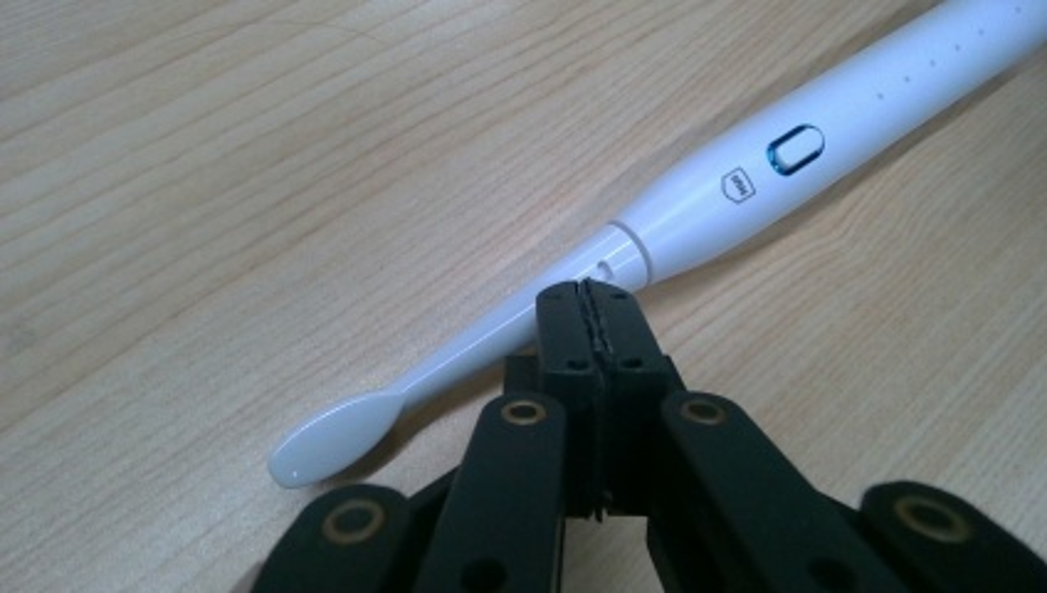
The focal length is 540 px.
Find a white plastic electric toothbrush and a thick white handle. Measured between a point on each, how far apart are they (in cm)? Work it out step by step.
White plastic electric toothbrush: pixel (779, 156), depth ≈ 11.6 cm
Thick white handle: pixel (744, 181), depth ≈ 11.3 cm
Offset in the image plane ≈ 1.1 cm
Depth offset = 11.6 − 11.3 = 0.3 cm
Total distance = √(offset in the image plane² + depth offset²) = √(1.1² + 0.3²) = 1.1 cm
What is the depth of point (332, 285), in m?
0.121
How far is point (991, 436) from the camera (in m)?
0.123
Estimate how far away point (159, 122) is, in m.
0.131
